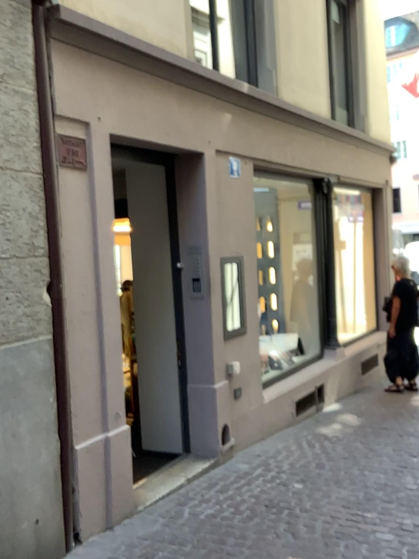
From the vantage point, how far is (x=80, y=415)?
3.74 metres

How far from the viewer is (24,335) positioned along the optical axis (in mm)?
3318

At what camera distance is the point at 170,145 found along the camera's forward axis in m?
4.61

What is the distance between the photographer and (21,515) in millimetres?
3285

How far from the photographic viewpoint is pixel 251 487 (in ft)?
15.0

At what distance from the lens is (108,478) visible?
394cm

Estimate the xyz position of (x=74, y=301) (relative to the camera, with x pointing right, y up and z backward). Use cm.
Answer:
(-73, -12, -368)

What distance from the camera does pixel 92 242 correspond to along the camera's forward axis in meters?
3.82

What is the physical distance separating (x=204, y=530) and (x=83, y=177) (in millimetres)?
2095

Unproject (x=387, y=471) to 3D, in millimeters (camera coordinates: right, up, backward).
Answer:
(1290, -1390, -4832)

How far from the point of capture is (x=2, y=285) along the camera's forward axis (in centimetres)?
319

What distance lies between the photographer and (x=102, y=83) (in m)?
3.96

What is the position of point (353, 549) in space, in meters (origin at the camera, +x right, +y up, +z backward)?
(0.75, -1.41, -3.50)

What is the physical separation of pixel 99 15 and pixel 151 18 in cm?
59
